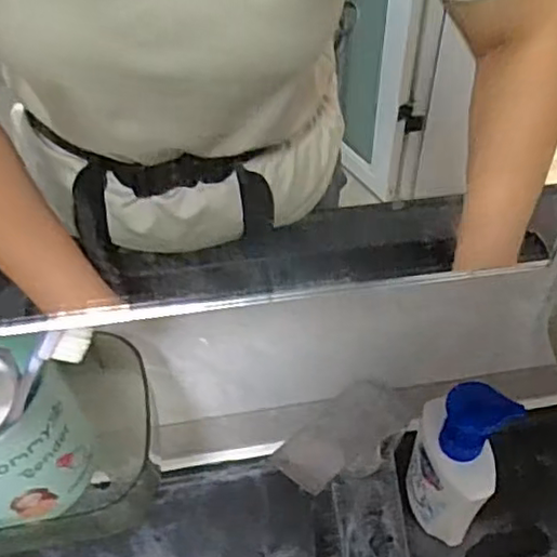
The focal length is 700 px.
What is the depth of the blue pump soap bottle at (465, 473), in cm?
47.5
